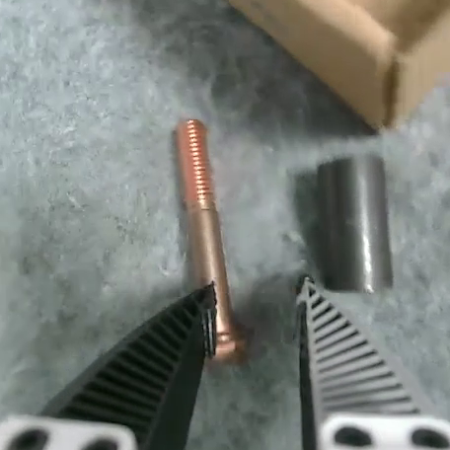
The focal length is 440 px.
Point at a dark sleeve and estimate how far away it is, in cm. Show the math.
Location: (356, 225)
Edge pixels: (345, 157), (355, 291)
Apparent span = √((355 − 345)² + (291 − 157)²) = 134 px
True span ≈ 3.5 cm
Depth = focal length × true span ÷ apparent span = 440 × 3.5 ÷ 134 = 11.5 cm
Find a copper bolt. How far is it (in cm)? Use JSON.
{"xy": [201, 219], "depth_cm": 13.6}
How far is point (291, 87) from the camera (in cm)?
13.8
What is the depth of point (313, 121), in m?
0.135
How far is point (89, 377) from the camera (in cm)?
9.2
